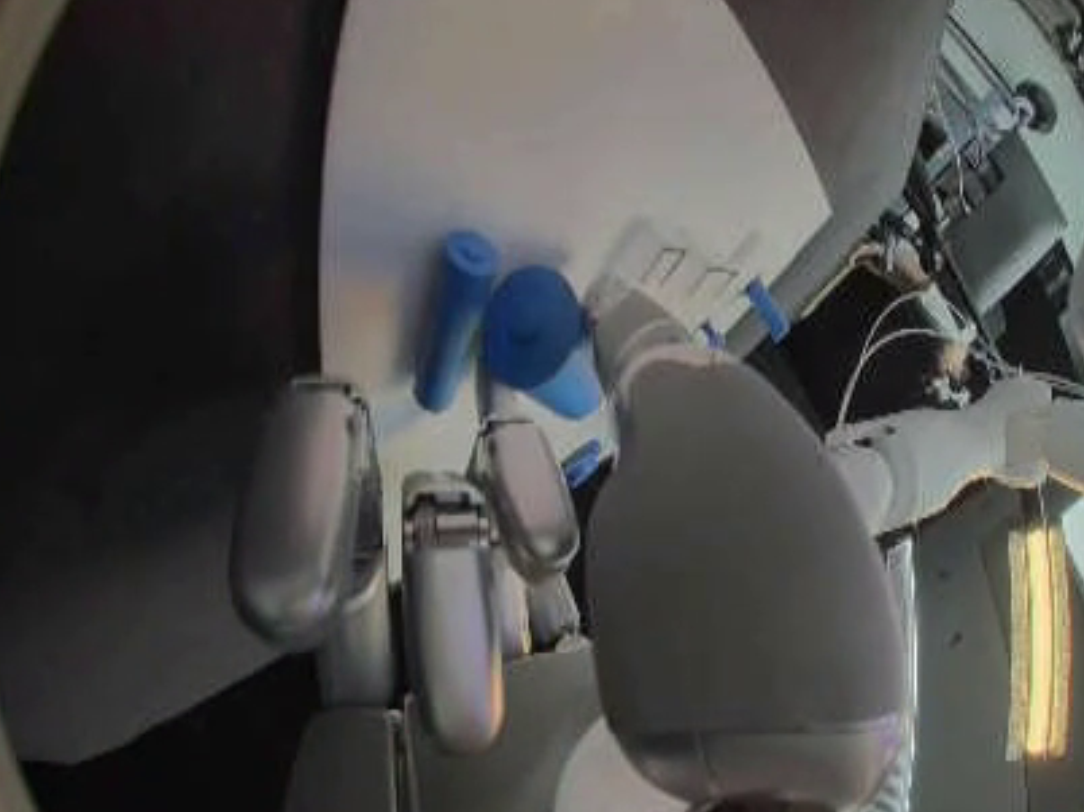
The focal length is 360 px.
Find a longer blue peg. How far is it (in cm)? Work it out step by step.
Pixel: (448, 316)
Opposite edges: (440, 410), (473, 232)
Size in pixels = sqrt((473 - 440)**2 + (410 - 232)**2) = 181 px
Physical size ~ 4.7 cm
Depth = focal length * physical size / size in pixels = 360 * 4.7 / 181 = 9.3 cm
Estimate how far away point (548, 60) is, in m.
0.063
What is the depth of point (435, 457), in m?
0.170
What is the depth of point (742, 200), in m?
0.163
